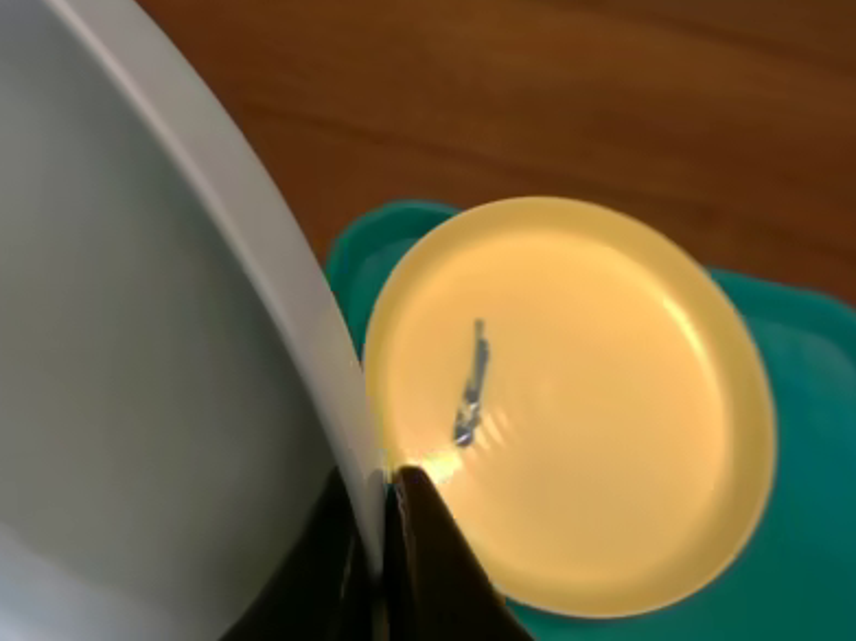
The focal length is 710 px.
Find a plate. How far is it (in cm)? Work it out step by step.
Position in the image: (570, 397)
Edges: (427, 234), (724, 567)
Size in pixels = √((724 - 427)² + (567 - 234)²) = 446 px
Real size ≈ 18.9 cm
Distance from the camera = focal length · real size / size in pixels = 710 · 18.9 / 446 = 30.1 cm
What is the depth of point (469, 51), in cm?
45.2
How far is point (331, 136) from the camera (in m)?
0.398
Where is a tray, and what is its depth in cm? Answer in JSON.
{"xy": [848, 567], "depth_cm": 31.2}
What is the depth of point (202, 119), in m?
0.075
